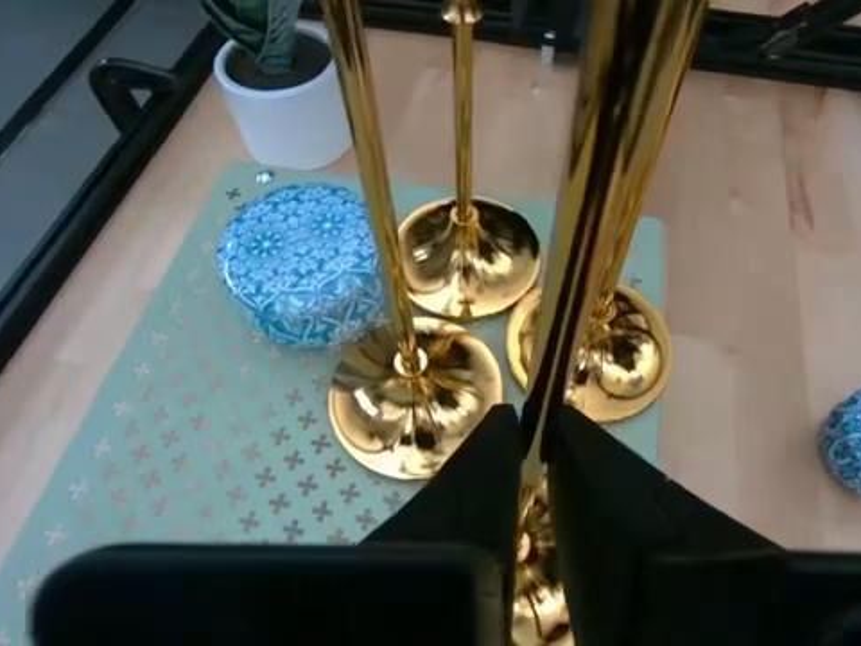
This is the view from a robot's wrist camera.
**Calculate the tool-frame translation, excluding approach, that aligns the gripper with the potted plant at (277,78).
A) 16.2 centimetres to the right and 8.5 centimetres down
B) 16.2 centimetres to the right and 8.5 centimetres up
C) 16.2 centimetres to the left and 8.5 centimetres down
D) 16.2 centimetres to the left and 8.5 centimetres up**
D

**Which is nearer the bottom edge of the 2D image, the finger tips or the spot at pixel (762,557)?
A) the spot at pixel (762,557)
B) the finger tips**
A

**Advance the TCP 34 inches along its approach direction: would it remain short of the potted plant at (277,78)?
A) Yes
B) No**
B

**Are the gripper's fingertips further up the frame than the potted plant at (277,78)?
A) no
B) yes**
A

